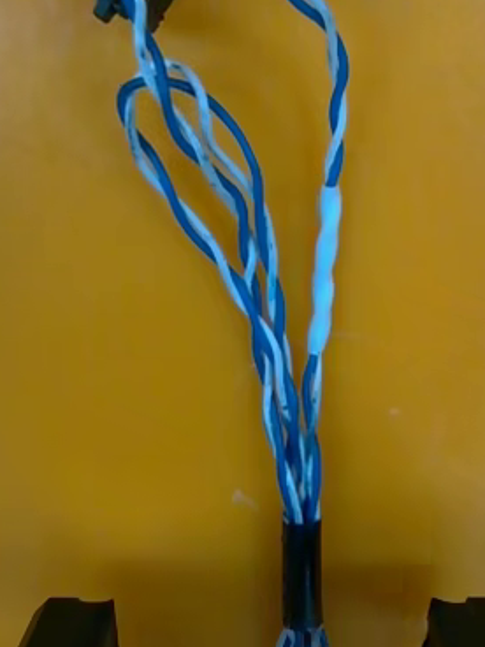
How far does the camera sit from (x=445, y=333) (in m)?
0.10

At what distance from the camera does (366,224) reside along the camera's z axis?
0.09 m

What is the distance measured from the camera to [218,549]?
110 millimetres

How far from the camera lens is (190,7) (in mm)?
84

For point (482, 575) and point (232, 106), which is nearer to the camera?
point (232, 106)

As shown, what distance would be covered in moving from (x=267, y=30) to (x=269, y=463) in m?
0.06

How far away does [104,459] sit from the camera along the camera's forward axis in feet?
0.35

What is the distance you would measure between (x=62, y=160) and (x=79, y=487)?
49 mm

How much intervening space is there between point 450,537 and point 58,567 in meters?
0.06

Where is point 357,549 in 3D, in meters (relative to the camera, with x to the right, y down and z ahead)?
(0.018, 0.035, 0.110)

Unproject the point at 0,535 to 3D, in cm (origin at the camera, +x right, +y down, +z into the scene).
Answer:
(-3.7, 3.3, 11.0)

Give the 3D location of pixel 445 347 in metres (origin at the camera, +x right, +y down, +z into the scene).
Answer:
(0.029, 0.003, 0.098)

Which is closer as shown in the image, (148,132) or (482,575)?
(148,132)

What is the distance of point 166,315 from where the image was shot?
98 millimetres

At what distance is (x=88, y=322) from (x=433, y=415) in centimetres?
5.1

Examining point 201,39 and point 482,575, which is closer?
point 201,39

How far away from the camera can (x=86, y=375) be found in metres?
0.10

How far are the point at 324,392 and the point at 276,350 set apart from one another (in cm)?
1.1

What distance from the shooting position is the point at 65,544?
111mm

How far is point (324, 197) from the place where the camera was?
0.09 metres

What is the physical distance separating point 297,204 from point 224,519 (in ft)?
0.16
